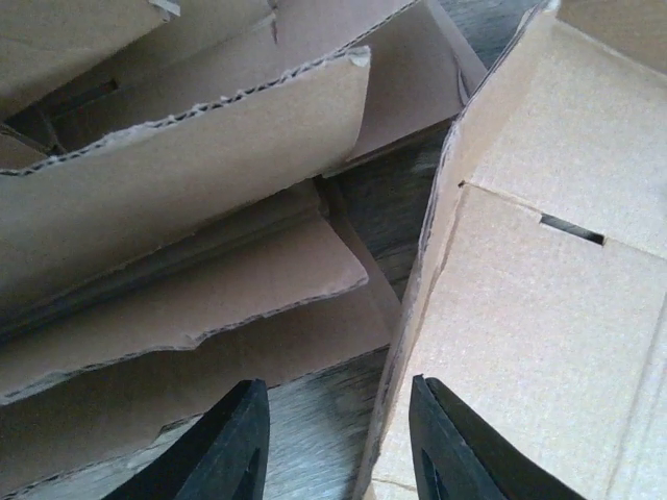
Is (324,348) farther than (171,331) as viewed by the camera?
Yes

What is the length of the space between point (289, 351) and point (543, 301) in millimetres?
111

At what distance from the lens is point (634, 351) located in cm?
16.4

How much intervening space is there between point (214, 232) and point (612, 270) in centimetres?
15.4

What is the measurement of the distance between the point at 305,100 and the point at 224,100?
14mm

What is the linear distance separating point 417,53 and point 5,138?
0.12 meters

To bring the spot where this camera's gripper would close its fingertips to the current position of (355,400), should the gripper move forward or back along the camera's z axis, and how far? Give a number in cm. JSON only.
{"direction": "forward", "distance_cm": 6.0}

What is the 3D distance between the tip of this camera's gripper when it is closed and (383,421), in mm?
66

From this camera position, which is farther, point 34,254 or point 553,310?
point 553,310

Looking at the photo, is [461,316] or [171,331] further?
[461,316]

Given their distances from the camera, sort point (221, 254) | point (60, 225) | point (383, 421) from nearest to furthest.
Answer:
point (60, 225) → point (221, 254) → point (383, 421)

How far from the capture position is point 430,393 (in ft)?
0.27

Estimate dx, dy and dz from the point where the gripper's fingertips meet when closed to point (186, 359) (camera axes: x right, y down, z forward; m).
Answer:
(-0.040, -0.007, 0.009)

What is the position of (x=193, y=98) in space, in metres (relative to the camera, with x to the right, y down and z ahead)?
(-0.047, -0.051, 0.132)

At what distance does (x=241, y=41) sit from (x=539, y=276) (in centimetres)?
14.1

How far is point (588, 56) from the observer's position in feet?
0.53

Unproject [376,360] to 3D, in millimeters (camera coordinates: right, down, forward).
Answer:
(15, 41, 156)

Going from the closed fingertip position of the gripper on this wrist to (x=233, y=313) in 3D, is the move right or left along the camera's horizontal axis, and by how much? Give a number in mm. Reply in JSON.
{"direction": "left", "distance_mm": 20}

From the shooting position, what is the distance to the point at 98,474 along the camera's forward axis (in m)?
0.15

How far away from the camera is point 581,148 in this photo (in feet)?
0.53

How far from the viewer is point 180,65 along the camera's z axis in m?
0.14

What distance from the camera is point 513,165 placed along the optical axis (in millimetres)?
160

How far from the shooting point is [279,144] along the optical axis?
0.08m

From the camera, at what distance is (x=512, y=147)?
0.523 ft

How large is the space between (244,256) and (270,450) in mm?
82

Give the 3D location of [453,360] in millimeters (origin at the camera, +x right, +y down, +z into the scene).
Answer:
(45, 42, 158)

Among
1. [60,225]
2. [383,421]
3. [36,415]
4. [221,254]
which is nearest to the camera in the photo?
[60,225]
